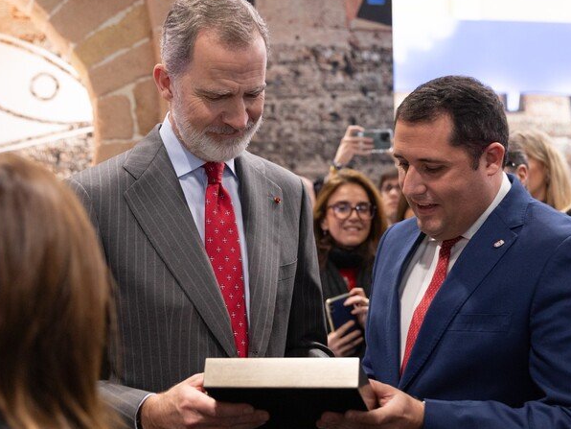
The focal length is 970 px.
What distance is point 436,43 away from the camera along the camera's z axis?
27.2 feet

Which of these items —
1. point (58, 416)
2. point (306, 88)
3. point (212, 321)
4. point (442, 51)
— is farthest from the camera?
point (442, 51)

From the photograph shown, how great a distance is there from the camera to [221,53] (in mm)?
2649

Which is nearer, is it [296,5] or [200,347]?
[200,347]

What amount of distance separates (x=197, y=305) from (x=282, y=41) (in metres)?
4.33

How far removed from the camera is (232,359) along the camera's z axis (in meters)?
2.03

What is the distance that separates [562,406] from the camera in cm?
241

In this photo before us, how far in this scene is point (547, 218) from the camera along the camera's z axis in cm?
266

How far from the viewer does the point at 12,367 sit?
1213 millimetres

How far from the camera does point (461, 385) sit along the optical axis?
8.31ft

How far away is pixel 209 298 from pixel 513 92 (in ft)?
21.3

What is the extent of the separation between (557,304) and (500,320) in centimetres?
15

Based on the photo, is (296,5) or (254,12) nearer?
(254,12)

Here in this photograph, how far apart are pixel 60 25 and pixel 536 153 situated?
100 inches

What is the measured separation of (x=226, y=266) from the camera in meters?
2.65

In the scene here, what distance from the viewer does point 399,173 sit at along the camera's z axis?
3.00m

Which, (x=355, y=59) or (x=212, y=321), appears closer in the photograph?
(x=212, y=321)

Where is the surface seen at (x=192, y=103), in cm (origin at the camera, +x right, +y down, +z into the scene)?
(-25, -30, 265)

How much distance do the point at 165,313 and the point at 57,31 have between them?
10.1 ft

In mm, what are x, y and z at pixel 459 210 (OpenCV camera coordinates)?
(492, -11, 2754)

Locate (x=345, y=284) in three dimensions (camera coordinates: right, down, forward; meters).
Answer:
(0.31, 0.36, 4.98)

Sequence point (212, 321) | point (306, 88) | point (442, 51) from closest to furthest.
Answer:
point (212, 321), point (306, 88), point (442, 51)

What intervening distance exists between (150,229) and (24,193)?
4.27ft
